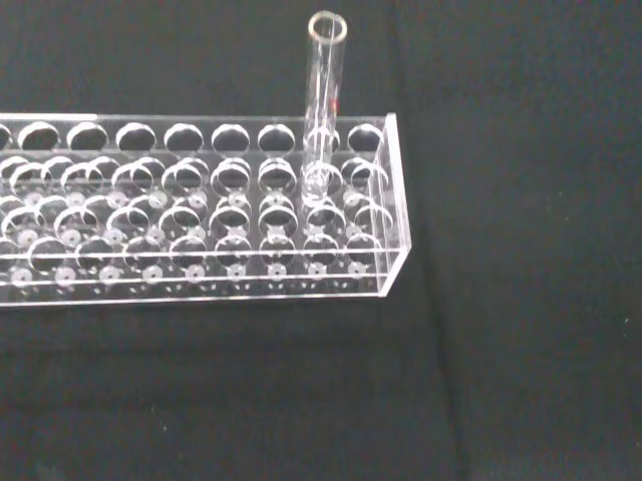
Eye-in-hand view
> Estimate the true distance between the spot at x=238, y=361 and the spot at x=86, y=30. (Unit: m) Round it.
0.26 meters
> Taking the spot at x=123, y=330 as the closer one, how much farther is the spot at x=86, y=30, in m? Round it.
0.09 meters
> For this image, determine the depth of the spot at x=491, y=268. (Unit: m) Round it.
0.38 meters
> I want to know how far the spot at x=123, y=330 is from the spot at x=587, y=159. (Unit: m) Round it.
0.32 meters
